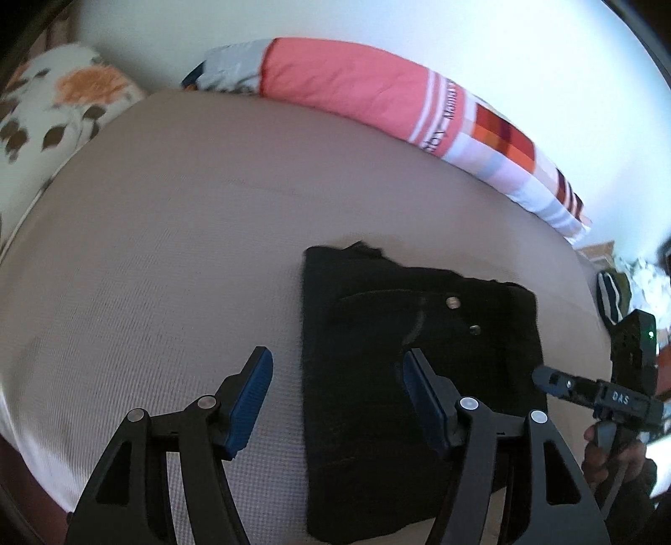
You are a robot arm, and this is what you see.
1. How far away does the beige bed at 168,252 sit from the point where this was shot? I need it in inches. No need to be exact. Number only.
7
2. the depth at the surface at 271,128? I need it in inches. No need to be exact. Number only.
13
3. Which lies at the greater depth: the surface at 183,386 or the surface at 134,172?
surface at 134,172
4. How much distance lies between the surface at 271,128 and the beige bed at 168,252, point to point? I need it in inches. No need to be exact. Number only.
10
